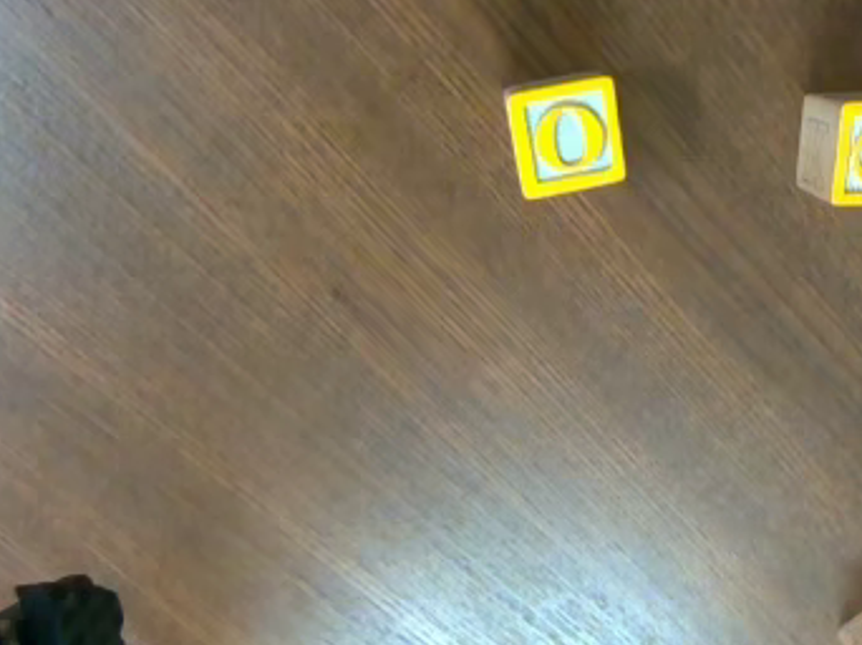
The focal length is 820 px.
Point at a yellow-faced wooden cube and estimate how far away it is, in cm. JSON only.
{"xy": [563, 112], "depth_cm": 23.0}
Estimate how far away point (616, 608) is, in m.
0.329
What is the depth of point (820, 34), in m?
0.255
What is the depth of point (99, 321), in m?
0.279
